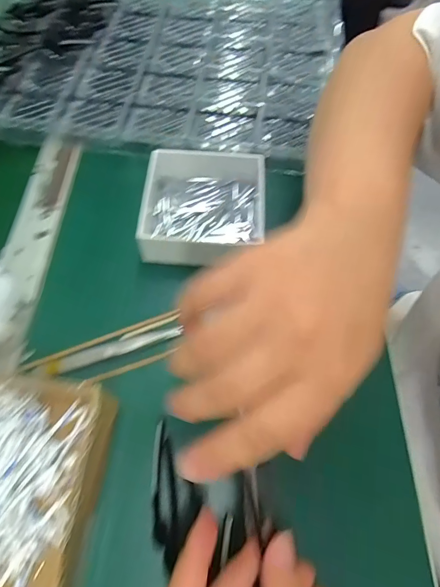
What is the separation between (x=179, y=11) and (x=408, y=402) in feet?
1.743

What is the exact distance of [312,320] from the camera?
161 millimetres

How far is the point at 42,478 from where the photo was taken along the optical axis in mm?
247

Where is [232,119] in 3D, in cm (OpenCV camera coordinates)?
(1.3, -18.7, 36.2)

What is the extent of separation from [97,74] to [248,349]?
1.293 feet

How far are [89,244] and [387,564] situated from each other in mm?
361

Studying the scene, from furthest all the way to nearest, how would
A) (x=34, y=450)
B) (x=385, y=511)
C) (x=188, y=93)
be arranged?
(x=188, y=93) → (x=385, y=511) → (x=34, y=450)

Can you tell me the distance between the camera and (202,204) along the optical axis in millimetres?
343

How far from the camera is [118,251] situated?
38.4 cm

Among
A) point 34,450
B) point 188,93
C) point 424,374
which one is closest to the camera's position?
point 34,450

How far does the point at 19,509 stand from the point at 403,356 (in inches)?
13.59

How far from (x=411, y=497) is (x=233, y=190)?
285 mm

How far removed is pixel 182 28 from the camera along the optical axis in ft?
1.374

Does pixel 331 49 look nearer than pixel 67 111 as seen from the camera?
No

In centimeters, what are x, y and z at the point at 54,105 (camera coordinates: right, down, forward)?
(-18.4, -20.9, 35.9)

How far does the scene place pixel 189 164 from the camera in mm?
346

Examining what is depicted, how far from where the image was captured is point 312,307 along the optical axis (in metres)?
0.165

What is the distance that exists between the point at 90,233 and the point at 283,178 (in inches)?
8.25

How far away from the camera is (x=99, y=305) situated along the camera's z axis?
0.394m

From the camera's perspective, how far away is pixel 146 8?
16.83 inches

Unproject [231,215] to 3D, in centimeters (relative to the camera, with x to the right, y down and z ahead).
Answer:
(1.0, -7.7, 33.9)

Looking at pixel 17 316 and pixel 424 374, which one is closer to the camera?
pixel 17 316
